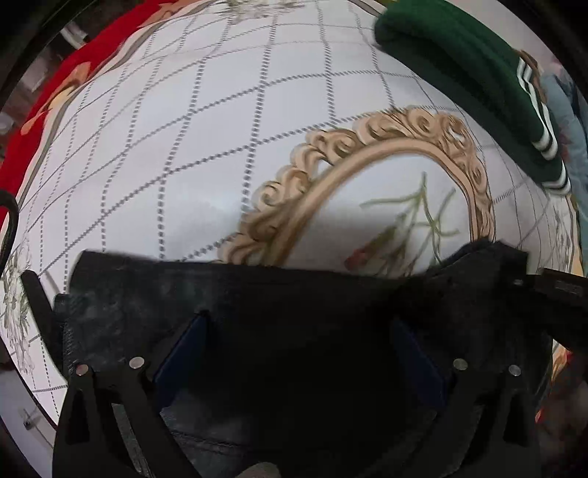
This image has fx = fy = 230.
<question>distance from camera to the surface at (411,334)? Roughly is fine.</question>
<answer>9 centimeters</answer>
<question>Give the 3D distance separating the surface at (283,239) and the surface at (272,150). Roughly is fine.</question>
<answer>6 centimeters</answer>
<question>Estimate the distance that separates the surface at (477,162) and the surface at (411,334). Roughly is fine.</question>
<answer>21 centimeters</answer>
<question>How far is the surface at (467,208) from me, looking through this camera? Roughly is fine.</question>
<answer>16 centimeters</answer>
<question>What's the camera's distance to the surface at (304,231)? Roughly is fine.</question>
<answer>14 centimeters</answer>
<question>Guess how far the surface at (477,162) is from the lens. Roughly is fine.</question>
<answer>17 centimeters</answer>
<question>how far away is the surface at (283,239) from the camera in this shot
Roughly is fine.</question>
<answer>14 centimeters</answer>
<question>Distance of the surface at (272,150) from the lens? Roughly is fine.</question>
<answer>14 centimeters</answer>
